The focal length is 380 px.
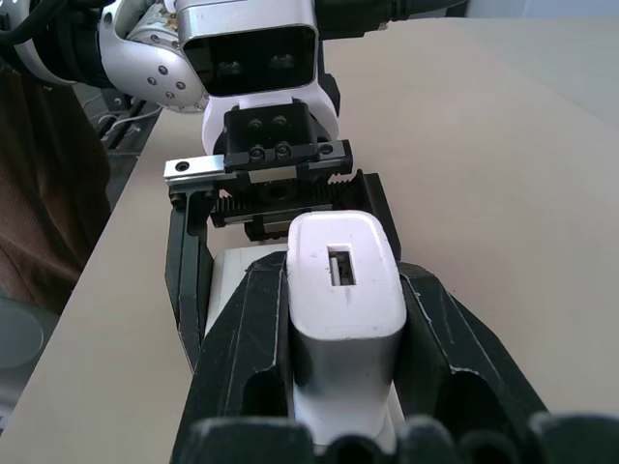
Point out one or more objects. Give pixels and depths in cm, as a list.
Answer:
- charger [342, 291]: 7.6 cm

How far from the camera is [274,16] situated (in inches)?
4.51

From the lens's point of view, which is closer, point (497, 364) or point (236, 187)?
point (497, 364)

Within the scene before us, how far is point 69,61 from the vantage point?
0.245 metres

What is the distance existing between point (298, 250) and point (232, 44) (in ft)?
0.243

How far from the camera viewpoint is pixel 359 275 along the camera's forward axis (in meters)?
0.079

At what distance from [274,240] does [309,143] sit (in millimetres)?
52

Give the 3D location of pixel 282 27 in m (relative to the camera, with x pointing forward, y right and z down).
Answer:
(0.115, -0.006, -0.062)

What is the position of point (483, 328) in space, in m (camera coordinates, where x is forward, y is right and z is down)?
(0.067, 0.032, 0.017)

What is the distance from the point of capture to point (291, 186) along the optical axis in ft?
0.532

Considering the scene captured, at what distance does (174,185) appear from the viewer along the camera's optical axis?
150mm

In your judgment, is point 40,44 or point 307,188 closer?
point 307,188

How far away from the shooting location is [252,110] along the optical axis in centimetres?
15.3

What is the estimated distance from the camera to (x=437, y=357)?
0.062m

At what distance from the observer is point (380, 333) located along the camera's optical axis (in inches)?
2.78

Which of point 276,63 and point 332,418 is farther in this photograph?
point 276,63

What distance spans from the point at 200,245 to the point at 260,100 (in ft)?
0.211

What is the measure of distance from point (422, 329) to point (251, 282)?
1.34 inches
